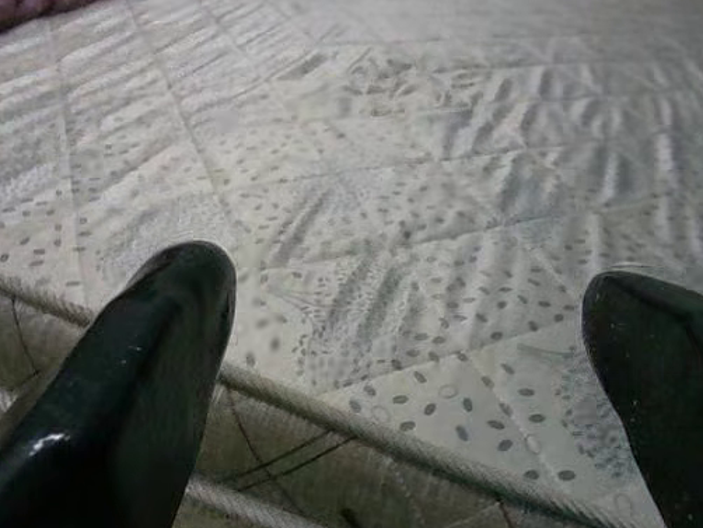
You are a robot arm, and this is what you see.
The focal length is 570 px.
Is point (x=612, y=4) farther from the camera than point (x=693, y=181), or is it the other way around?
point (x=612, y=4)
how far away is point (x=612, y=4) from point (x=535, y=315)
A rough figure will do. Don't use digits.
eight hundred forty-five millimetres
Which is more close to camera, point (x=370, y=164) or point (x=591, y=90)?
point (x=370, y=164)
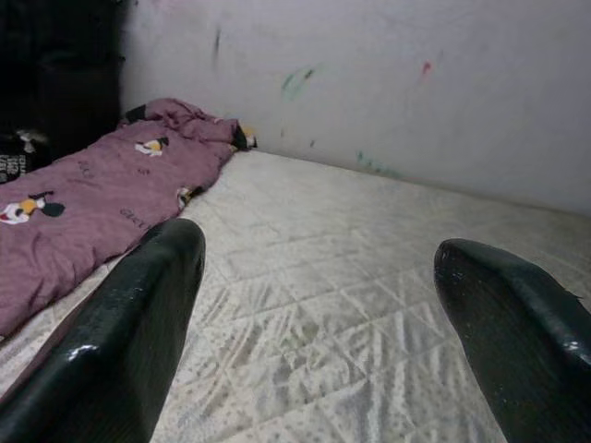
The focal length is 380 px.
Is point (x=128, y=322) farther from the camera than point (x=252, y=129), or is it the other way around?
point (x=252, y=129)
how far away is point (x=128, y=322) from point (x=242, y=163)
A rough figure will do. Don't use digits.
one thousand two hundred thirty-nine millimetres
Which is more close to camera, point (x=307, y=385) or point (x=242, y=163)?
point (x=307, y=385)
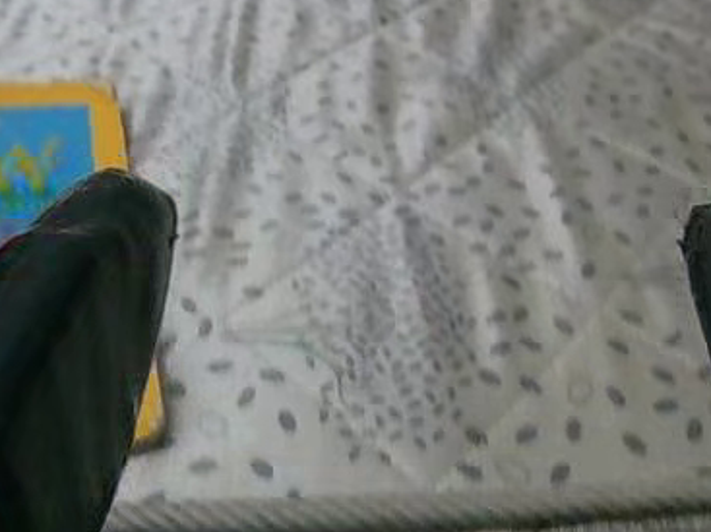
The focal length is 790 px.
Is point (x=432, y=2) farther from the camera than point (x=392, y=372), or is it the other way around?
point (x=432, y=2)
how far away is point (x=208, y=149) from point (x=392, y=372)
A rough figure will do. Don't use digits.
one hundred thirty-nine millimetres
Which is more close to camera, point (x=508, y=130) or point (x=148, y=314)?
point (x=148, y=314)
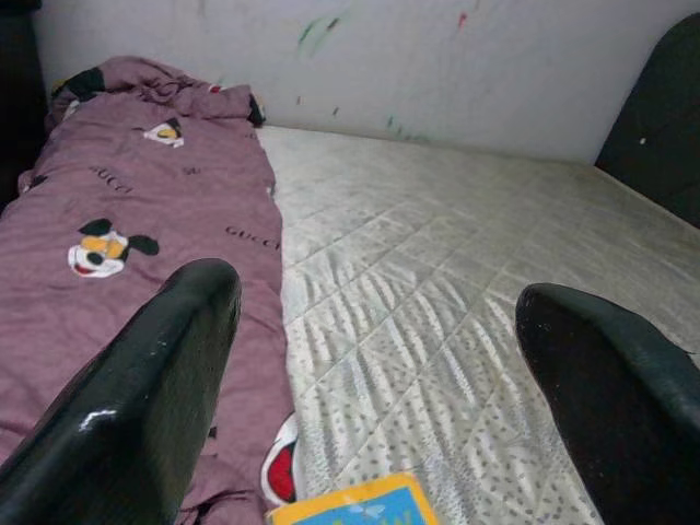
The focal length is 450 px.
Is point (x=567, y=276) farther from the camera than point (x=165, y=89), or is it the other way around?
point (x=165, y=89)
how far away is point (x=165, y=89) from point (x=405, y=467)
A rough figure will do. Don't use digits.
one thousand seventy-five millimetres
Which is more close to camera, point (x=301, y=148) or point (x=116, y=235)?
point (x=116, y=235)
